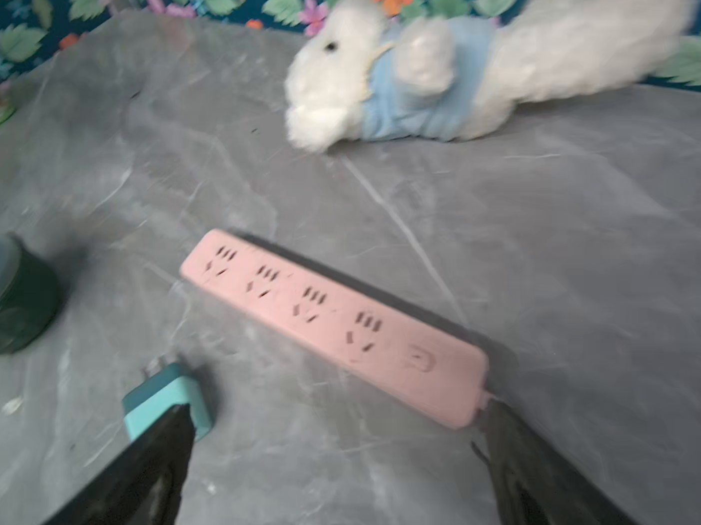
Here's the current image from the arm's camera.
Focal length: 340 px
Q: Which way would a fan aimed from the pink power strip at the teal charger plug push the air, right or left as seen by the camera?
A) left B) right
A: A
Q: If a robot told to pick up whichever of the pink power strip or the teal charger plug is on the right grabbed the wrong one, which did it grab?
A) the pink power strip B) the teal charger plug
A: B
